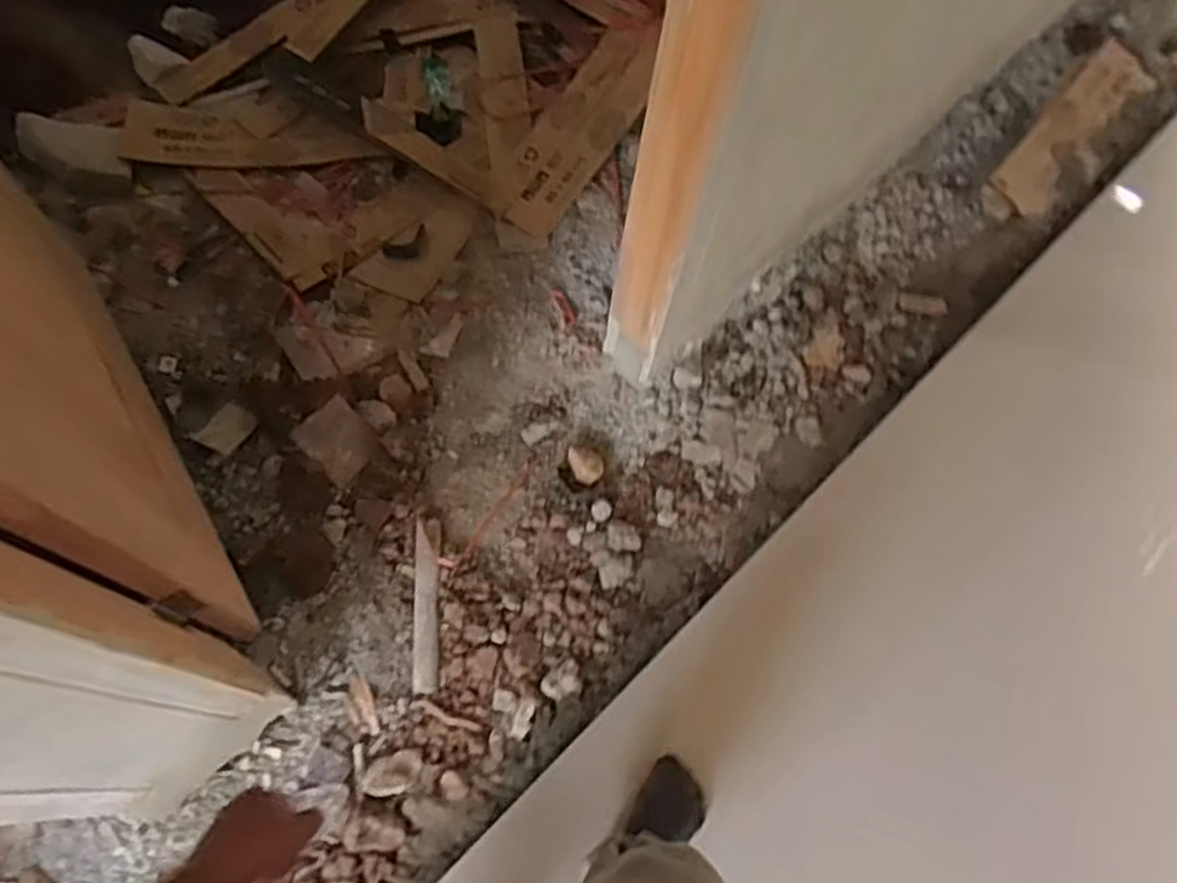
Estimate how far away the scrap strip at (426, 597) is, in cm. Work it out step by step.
Edges: (425, 519), (424, 697)
Real span ≈ 28.8 cm
Span in pixels = √((425 − 424)² + (697 − 519)²) = 178 px
Focal length ≈ 840 px
Depth = focal length × real span ÷ span in pixels = 840 × 28.8 ÷ 178 = 135.9 cm
